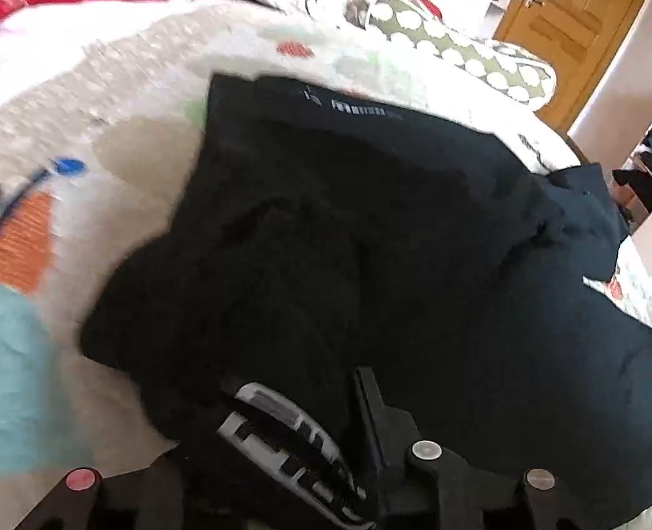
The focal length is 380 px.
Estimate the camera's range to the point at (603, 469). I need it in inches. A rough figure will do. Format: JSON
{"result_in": 6}
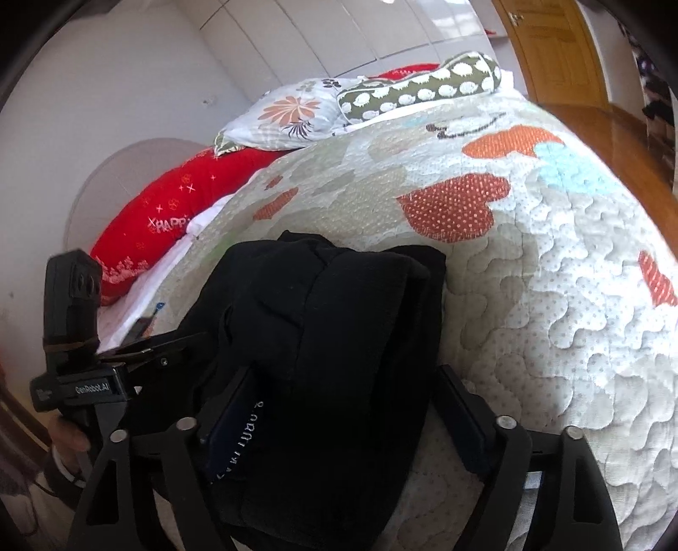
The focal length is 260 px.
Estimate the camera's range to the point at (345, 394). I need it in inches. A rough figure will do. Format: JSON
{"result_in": 4}
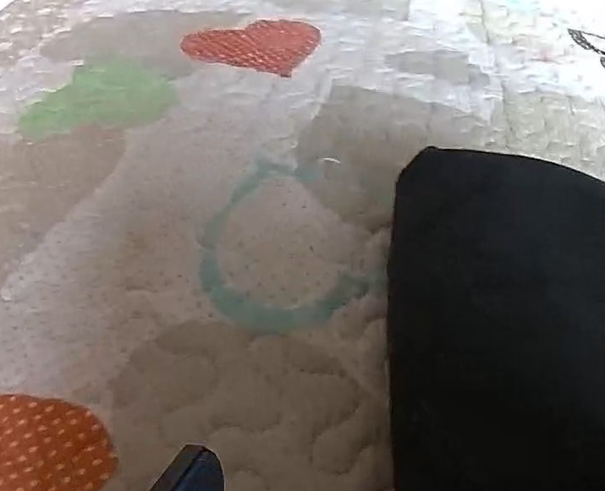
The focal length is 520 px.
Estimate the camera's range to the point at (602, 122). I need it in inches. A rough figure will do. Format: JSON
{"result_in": 11}
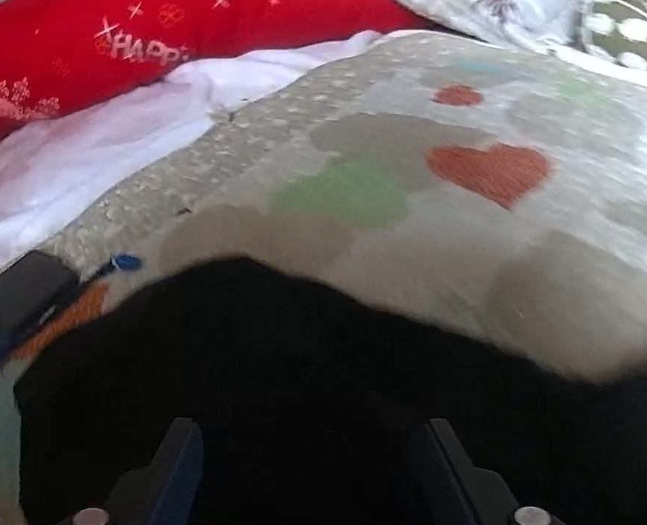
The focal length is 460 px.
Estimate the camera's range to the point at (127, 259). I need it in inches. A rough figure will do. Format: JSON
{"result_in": 11}
